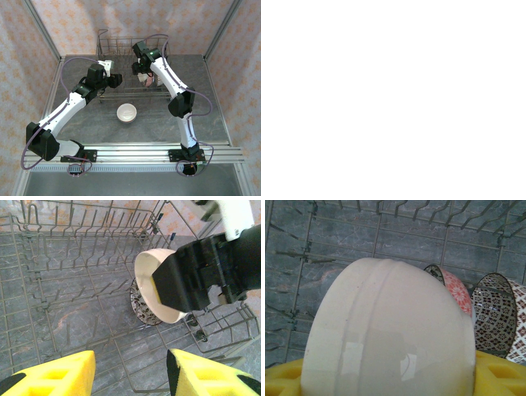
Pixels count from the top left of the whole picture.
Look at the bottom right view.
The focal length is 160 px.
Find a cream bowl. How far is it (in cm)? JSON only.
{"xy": [387, 335], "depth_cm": 6.1}
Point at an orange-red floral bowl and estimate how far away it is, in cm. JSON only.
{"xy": [456, 289], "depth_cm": 14.9}
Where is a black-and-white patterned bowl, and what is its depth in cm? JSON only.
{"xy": [493, 310], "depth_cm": 23.8}
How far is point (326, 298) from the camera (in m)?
0.07
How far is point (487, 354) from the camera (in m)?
0.08
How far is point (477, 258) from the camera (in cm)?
28.6
